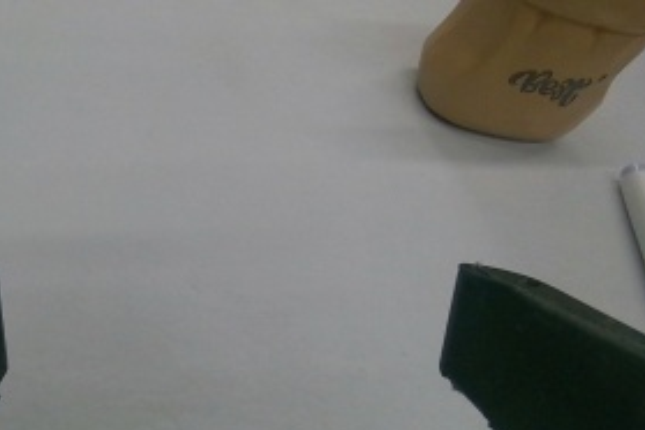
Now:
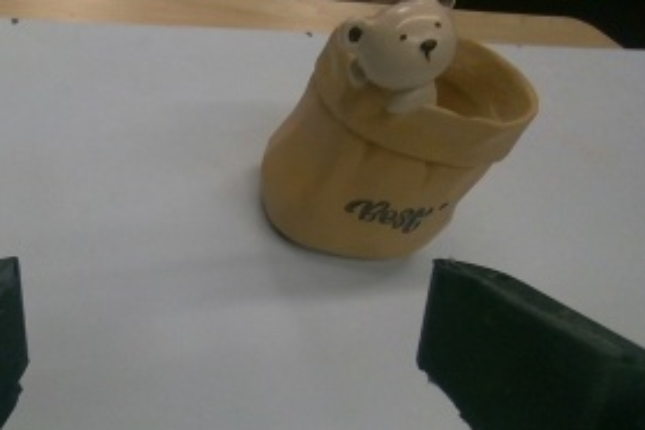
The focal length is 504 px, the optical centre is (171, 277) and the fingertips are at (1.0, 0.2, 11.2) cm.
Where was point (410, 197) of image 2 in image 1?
[573, 67]
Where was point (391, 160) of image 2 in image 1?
[562, 28]
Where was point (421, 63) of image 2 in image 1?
out of view
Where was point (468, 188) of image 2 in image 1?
[631, 58]
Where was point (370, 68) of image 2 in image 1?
out of view
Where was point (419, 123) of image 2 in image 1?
out of view
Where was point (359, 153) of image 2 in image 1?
[532, 22]
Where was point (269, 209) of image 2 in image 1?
[425, 93]
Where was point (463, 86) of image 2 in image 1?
out of view
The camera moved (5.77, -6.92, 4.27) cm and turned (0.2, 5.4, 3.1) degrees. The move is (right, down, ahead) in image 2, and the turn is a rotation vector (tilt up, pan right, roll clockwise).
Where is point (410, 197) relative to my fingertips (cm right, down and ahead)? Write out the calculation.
Match in image 1: (573, 67)
Lens distortion: small
Without the rotation = (573, 67) rotated by (-0.2, -5.4, -3.1) degrees = (489, 64)
Shift in y = 64 - 197 = -133 px
Pixels from centre = 64 - 277 = -213 px
Depth = (focal length * move down - pixels from centre * move ahead) / shift = (504 * (-6.92) - (-213) * 4.27) / (-133) = (-3487.68 - (-909.51)) / (-133) = -2578.17 / (-133) = 19.4 cm
Right of the camera = (x - centre x) * depth / focal length = (410 - 171) * 19.4 / 504 = 9.2 cm
Down from the camera = (y - centre y) * depth / focal length = (197 - 277) * 19.4 / 504 = -3.1 cm
From the fingertips = (right, down, depth) - fingertips = (9.2, -3.1, 19.4) - (1.0, 0.2, 11.2) = (8.2, -3.3, 8.2) cm
Is that point where the fingertips would close? no
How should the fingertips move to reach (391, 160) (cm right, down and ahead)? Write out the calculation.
Match in image 1: (562, 28)
Lens distortion: small
Without the rotation = (562, 28) rotated by (-0.2, -5.4, -3.1) degrees = (478, 28)
Shift in y = 28 - 160 = -132 px
Pixels from centre = 28 - 277 = -249 px
Depth = (focal length * move down - pixels from centre * move ahead) / shift = (504 * (-6.92) - (-249) * 4.27) / (-132) = (-3487.68 - (-1063.23)) / (-132) = -2424.45 / (-132) = 18.4 cm
Right of the camera = (x - centre x) * depth / focal length = (391 - 171) * 18.4 / 504 = 8.0 cm
Down from the camera = (y - centre y) * depth / focal length = (160 - 277) * 18.4 / 504 = -4.3 cm
From the fingertips = (right, down, depth) - fingertips = (8.0, -4.3, 18.4) - (1.0, 0.2, 11.2) = (7.0, -4.5, 7.2) cm
Is that point where the fingertips would close? no
